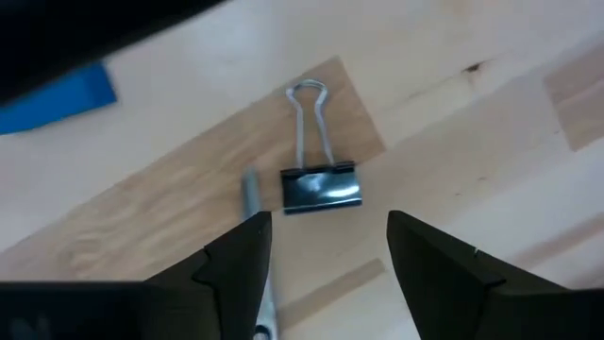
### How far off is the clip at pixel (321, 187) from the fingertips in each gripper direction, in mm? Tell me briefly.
3 millimeters left, 3 millimeters up and 28 millimeters forward in the gripper frame.

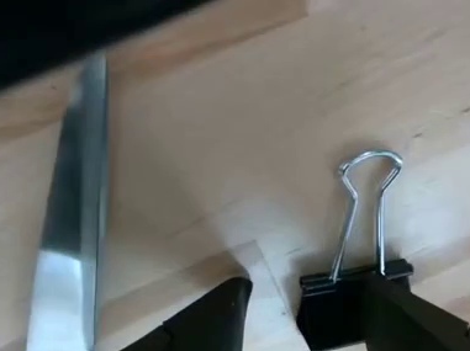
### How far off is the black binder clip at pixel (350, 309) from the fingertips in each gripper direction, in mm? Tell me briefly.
12 millimeters right, 1 millimeter down and 6 millimeters back in the gripper frame.

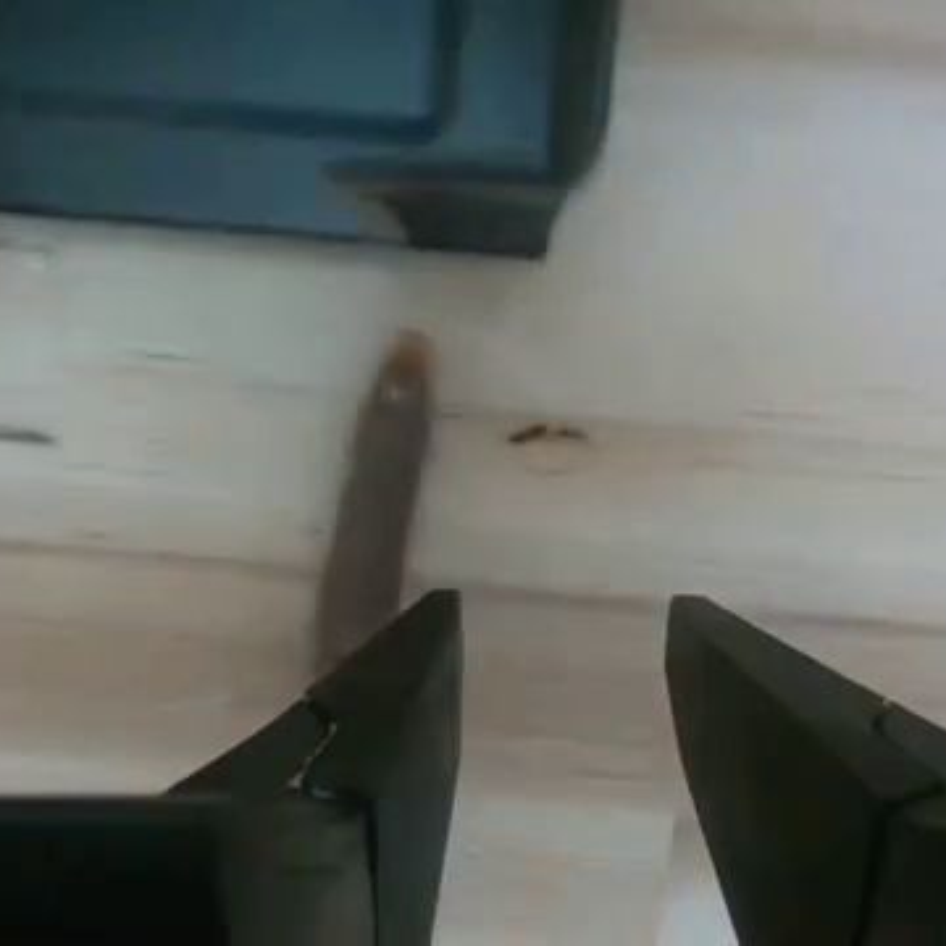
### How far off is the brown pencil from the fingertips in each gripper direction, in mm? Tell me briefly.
27 millimeters left, 9 millimeters up and 20 millimeters forward in the gripper frame.

